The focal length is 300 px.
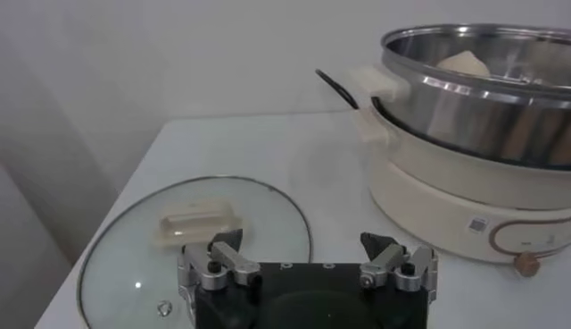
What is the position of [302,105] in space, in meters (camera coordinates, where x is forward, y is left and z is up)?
(0.681, -0.040, 0.146)

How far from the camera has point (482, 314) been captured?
0.309 m

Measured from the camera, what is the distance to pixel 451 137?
0.296m

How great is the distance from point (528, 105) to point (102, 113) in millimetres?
725

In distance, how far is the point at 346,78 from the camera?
651 mm

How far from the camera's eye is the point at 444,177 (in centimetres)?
32.2

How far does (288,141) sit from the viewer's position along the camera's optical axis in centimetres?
59.7

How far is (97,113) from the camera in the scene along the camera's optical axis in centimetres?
63.6

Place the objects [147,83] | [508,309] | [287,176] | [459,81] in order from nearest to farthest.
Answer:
[459,81], [508,309], [287,176], [147,83]

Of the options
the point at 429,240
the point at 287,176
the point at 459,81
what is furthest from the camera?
the point at 287,176

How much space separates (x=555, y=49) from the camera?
40.6 centimetres

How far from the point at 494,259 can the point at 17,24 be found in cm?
84.5

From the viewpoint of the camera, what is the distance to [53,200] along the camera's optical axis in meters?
0.746

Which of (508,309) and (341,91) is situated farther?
(341,91)

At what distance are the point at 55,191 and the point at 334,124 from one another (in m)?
0.706

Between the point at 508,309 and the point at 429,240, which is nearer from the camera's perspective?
the point at 508,309

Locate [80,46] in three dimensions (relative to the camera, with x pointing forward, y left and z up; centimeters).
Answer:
(56.3, 39.6, 23.7)

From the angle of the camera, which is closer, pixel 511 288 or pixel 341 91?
pixel 511 288

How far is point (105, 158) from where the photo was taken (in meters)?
0.696

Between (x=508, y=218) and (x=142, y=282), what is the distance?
405mm

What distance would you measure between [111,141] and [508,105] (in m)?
0.729

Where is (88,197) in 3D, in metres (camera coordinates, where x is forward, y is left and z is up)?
(0.750, 0.506, -0.071)

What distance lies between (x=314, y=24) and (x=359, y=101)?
20.3 centimetres
